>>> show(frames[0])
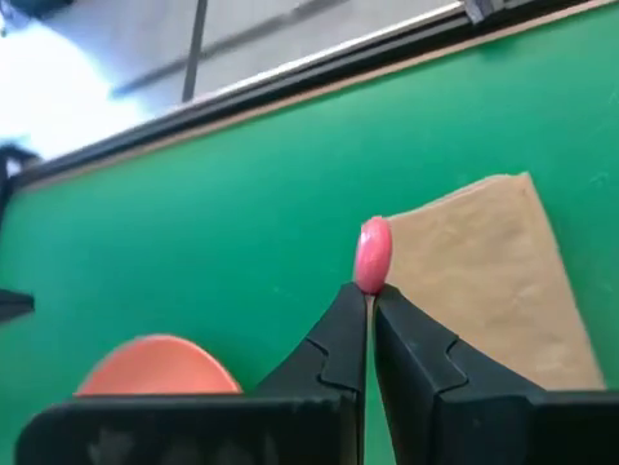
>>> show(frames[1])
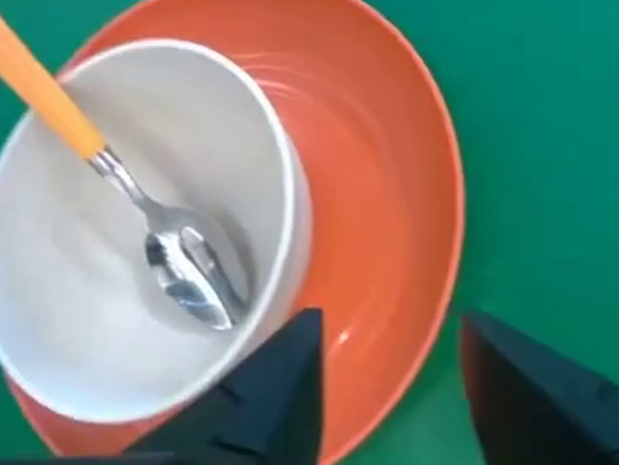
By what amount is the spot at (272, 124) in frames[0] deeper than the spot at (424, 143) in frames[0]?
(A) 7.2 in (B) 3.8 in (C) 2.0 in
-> (B) 3.8 in
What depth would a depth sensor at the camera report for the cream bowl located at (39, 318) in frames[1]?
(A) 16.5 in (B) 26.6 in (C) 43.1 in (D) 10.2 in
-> (D) 10.2 in
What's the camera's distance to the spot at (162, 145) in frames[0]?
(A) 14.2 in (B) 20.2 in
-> (B) 20.2 in
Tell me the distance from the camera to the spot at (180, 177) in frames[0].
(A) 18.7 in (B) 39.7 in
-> (A) 18.7 in
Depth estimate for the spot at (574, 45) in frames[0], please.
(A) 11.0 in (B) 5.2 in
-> (A) 11.0 in
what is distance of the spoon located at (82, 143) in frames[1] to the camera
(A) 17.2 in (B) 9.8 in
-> (B) 9.8 in
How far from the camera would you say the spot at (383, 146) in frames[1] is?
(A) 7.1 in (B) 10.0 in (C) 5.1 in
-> (B) 10.0 in
